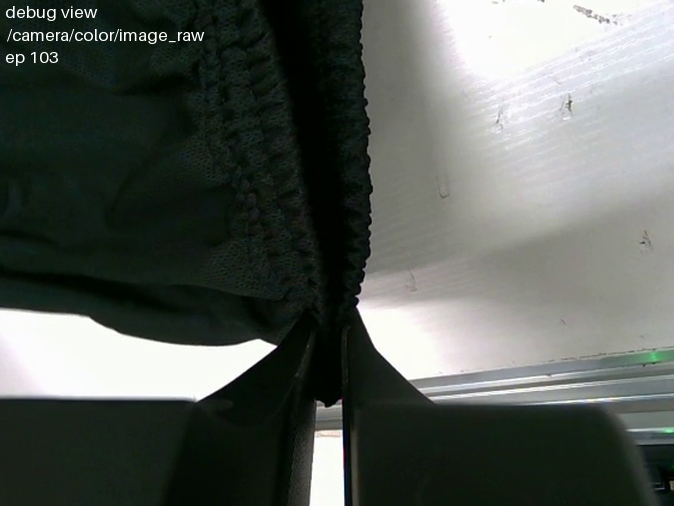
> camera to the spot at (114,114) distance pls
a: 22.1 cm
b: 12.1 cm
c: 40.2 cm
a
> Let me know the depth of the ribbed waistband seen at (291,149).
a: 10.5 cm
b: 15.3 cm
b
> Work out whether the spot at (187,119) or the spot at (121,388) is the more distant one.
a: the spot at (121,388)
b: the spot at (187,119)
a
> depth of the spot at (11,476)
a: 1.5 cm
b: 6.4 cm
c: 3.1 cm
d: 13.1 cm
c
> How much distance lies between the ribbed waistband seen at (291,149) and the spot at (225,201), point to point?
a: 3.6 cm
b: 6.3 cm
b
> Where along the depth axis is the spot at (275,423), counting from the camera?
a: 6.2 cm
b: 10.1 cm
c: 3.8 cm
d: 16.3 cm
a
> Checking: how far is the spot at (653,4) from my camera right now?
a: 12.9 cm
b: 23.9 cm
a
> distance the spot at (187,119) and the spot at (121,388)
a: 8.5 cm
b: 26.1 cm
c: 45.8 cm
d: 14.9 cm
b
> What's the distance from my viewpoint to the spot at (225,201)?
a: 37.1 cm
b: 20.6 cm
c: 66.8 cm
b
